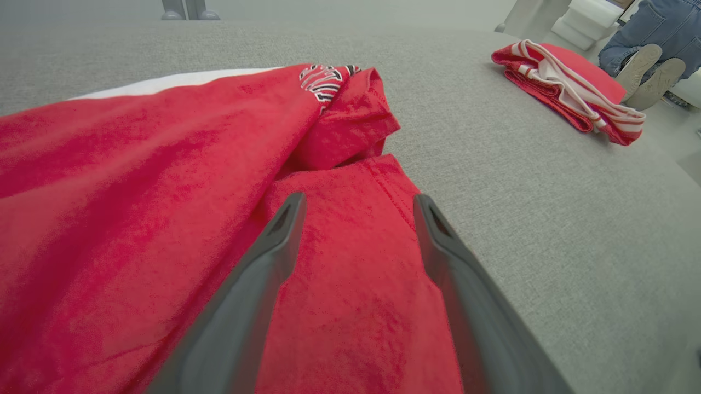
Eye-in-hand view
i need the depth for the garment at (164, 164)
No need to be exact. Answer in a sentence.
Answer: I'd estimate 12 cm.
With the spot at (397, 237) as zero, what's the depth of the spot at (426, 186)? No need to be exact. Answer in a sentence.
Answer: The spot at (426, 186) is 5 cm farther back.
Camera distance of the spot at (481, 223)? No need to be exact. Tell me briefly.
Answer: About 19 cm from the camera.
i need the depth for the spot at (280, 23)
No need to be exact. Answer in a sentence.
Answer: It's 31 cm away.
